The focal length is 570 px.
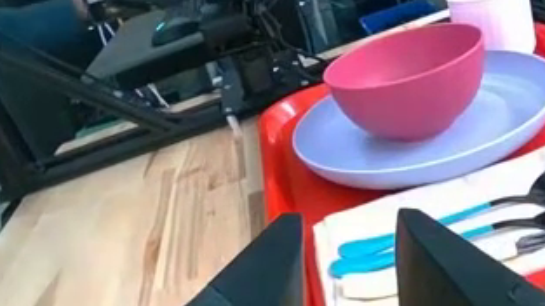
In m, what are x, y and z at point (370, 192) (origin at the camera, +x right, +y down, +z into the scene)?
(0.084, 0.034, 0.484)

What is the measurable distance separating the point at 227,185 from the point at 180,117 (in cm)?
22.0

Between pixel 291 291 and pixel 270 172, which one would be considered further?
pixel 270 172

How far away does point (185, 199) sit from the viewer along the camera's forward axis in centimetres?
60.6

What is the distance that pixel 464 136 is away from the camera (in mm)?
490

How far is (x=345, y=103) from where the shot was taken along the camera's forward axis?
1.629 feet

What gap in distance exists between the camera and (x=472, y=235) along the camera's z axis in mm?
371

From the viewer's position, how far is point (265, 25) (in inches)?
28.66

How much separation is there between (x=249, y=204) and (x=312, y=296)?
0.176m

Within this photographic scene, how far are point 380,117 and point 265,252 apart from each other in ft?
1.341

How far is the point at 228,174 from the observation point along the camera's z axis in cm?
62.4

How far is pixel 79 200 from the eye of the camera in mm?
706

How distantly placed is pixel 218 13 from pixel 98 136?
0.304 m

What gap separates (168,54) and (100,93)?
14.68 inches

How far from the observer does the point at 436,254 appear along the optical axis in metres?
0.082

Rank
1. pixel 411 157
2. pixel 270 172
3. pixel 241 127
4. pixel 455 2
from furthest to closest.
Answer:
1. pixel 241 127
2. pixel 455 2
3. pixel 270 172
4. pixel 411 157

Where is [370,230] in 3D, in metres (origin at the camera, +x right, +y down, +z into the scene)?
(0.072, 0.057, 0.415)

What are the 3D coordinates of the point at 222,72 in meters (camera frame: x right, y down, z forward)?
(-0.076, -0.124, 0.867)

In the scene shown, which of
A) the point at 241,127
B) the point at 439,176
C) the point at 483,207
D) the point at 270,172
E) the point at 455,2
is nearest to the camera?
the point at 483,207

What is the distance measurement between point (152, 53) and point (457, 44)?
727 millimetres

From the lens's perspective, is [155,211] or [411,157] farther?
[155,211]

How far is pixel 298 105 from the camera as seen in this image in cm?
70.2

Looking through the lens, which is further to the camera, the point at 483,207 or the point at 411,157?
the point at 411,157
